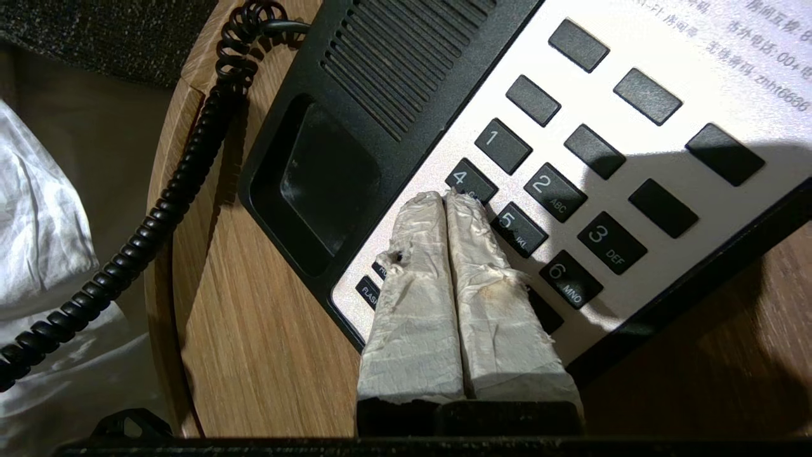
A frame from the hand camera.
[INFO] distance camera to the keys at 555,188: 0.114 meters.
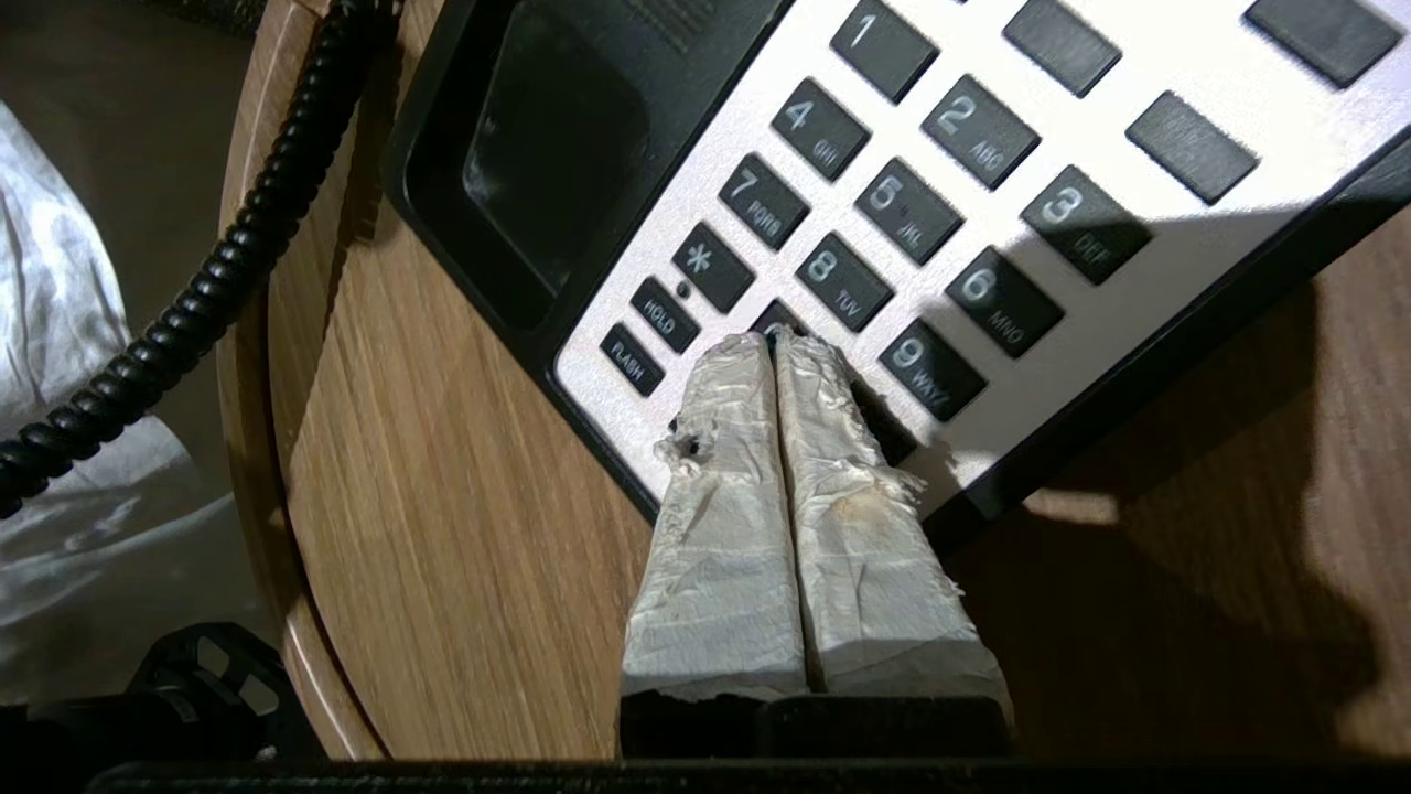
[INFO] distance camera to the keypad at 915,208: 0.110 meters.
